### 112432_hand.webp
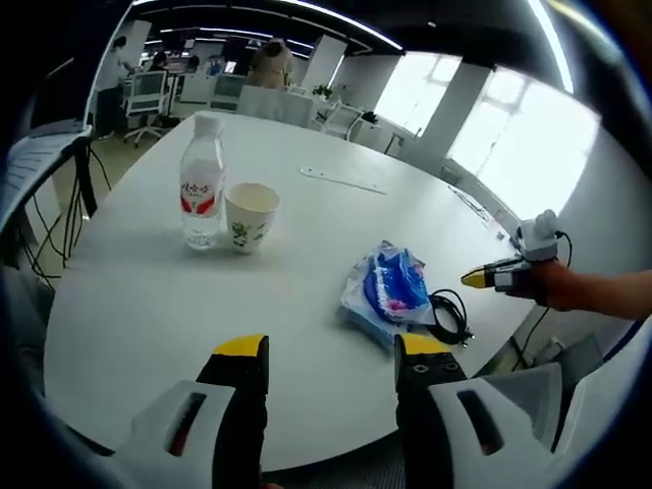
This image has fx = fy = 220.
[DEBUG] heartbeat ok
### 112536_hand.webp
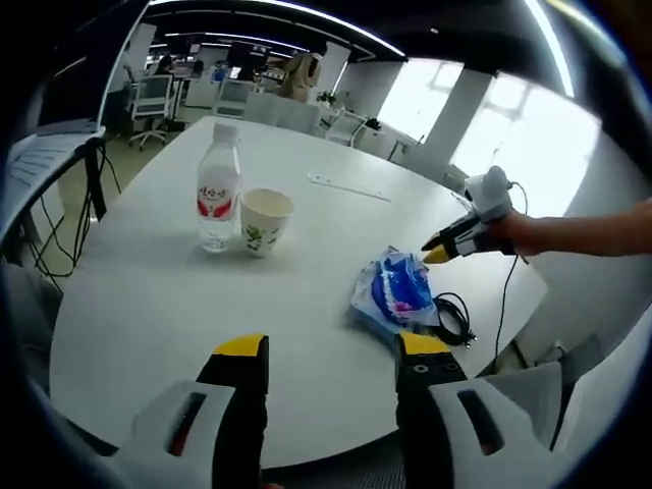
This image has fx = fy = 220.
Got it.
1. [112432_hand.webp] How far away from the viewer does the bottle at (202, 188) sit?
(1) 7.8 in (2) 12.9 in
1
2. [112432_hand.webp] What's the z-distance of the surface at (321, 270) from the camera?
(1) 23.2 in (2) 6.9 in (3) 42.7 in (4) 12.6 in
4
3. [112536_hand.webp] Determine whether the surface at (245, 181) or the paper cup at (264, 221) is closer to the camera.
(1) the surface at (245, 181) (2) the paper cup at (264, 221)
2
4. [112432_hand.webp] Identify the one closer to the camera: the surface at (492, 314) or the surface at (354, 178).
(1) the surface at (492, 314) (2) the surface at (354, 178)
1
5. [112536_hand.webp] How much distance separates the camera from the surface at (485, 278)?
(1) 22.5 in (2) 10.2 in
1
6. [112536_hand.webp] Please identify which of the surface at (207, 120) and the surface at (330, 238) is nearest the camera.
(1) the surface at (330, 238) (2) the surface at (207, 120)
1
